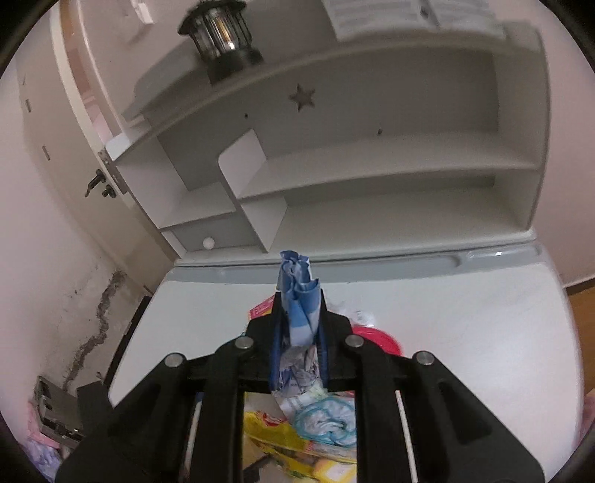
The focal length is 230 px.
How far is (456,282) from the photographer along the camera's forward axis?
251 millimetres

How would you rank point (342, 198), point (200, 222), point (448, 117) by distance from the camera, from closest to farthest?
point (448, 117) → point (200, 222) → point (342, 198)

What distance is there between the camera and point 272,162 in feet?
1.368

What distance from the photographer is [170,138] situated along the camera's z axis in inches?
17.38

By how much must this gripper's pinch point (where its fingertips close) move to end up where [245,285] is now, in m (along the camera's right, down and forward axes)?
(-0.092, 0.034, 0.255)

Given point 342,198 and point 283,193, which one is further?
point 342,198

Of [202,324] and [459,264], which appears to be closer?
[459,264]

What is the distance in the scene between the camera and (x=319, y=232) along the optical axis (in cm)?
41.8

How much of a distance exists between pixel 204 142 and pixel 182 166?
106 mm

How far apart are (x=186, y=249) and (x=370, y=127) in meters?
0.492

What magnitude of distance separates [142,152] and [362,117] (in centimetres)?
47.5

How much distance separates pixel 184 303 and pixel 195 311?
43mm

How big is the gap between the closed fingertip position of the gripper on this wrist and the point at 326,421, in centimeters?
10.9

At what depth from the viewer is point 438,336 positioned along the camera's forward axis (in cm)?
21.4

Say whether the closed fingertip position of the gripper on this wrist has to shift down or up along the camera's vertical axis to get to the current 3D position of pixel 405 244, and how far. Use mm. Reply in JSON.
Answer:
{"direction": "up", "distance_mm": 37}

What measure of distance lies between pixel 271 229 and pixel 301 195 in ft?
0.349

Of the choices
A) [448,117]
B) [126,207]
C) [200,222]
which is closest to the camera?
[448,117]

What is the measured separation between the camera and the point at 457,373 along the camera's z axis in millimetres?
172

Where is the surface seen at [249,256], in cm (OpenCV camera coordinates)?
(-9.3, 2.4, 43.2)

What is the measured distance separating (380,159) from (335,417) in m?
0.312

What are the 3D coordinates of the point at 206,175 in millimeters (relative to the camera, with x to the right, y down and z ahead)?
(-221, -167, 502)

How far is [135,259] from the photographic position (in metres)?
1.243

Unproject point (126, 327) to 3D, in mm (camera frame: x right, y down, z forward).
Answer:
(-1290, 623, 1273)

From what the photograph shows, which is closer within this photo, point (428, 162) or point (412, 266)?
point (428, 162)

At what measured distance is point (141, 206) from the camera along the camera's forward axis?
41.2 cm

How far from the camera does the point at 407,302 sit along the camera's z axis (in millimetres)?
262

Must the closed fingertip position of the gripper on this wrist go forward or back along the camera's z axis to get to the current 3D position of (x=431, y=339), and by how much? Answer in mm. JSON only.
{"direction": "forward", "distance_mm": 86}
